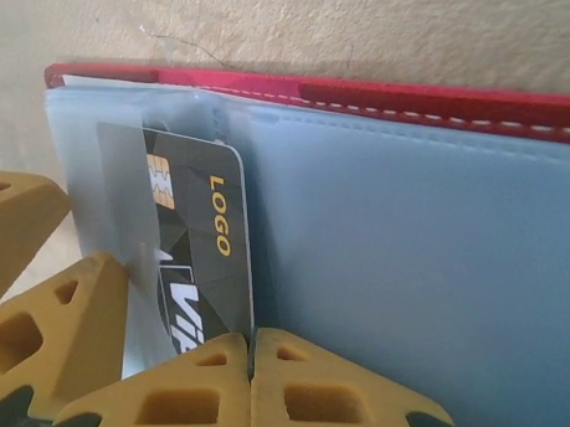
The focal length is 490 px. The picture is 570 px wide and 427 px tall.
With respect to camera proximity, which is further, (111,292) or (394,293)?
(111,292)

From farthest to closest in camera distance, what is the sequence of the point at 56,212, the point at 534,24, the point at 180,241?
the point at 56,212, the point at 180,241, the point at 534,24

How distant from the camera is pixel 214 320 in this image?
103 mm

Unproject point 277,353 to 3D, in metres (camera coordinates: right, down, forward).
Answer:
(-0.001, 0.024, 0.085)

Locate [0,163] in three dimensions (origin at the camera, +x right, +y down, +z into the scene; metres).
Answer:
(-0.140, -0.024, 0.229)

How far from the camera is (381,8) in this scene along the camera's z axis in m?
0.065

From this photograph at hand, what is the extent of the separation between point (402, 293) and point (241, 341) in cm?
3.0

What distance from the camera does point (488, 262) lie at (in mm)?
64

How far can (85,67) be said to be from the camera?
0.130 metres

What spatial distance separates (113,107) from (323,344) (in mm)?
67

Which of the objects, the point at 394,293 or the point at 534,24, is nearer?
the point at 534,24

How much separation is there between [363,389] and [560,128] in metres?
0.043

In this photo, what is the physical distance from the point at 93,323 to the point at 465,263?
81 millimetres

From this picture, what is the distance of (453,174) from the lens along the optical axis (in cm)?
6.3

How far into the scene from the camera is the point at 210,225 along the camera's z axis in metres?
0.093

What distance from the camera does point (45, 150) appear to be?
178 mm

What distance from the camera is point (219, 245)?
0.093 m

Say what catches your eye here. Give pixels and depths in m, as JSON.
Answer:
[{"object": "open red card holder", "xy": [453, 108], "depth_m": 0.062}, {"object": "sleeve", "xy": [416, 257], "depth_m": 0.071}]
